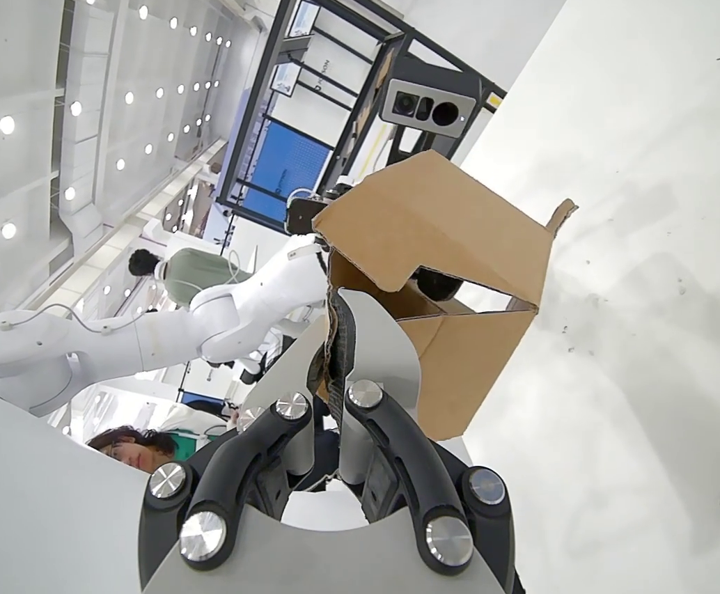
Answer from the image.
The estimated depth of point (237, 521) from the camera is 6cm.
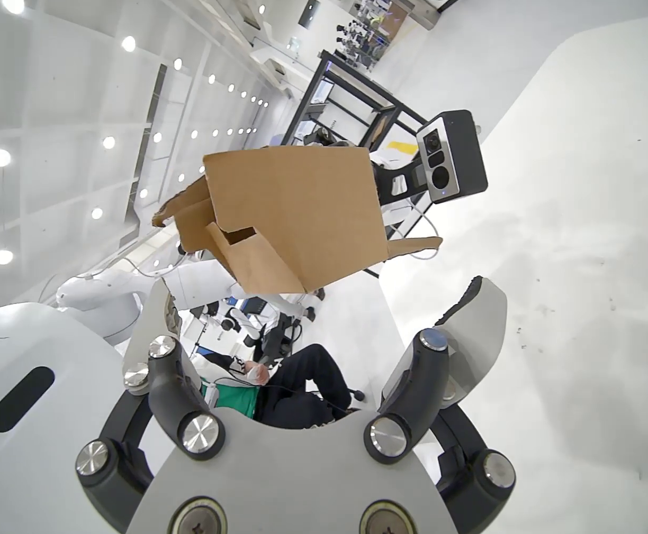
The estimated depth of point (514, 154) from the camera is 44cm.
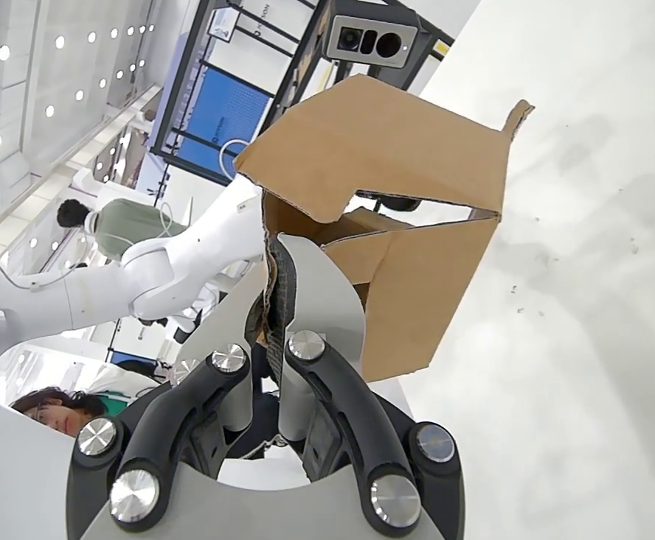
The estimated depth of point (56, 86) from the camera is 423cm.
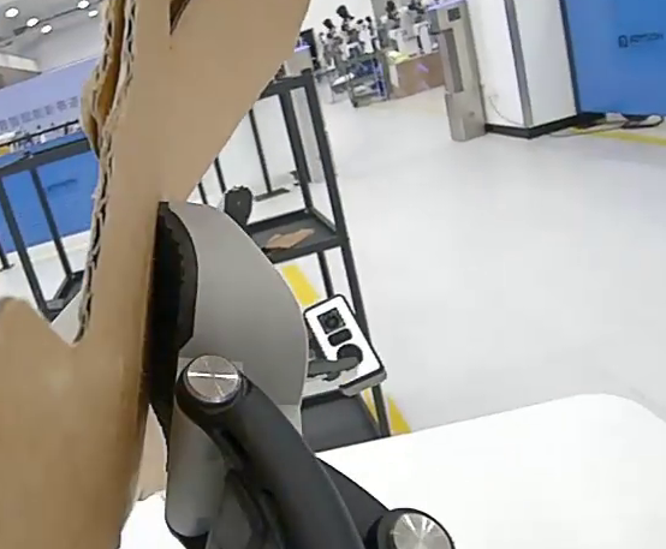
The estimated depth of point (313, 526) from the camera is 7cm.
